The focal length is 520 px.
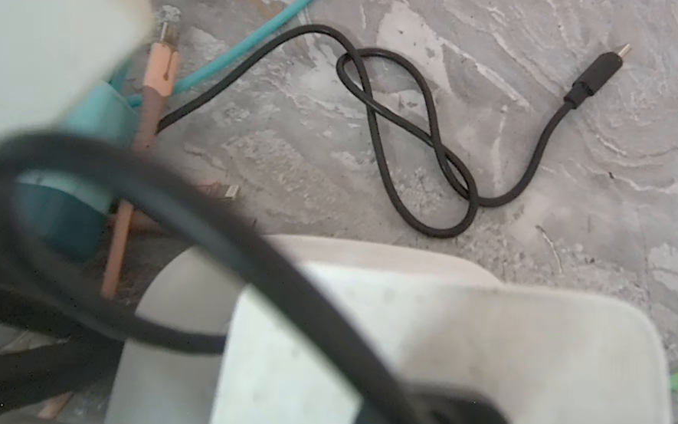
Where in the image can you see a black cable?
(414,146)

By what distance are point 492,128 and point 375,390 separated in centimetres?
13.1

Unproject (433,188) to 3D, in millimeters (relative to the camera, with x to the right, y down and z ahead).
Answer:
(31, -8, 168)

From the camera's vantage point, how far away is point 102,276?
6.73 inches

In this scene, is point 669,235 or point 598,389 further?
point 669,235

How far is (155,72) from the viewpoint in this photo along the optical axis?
160 millimetres

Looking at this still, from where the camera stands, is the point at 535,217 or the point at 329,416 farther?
the point at 535,217

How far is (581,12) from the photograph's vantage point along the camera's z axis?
17.5 centimetres

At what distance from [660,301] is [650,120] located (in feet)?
0.188

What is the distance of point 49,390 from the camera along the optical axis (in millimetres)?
144

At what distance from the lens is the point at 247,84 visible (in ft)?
0.588

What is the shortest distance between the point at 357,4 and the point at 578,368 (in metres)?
0.151

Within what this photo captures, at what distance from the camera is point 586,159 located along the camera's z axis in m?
0.165

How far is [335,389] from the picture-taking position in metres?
0.068

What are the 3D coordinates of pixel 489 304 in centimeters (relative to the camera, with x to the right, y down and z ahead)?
(1.9, 1.1, 6.6)

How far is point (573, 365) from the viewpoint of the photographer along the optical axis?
0.063 meters

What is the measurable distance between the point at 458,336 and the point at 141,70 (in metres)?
0.155
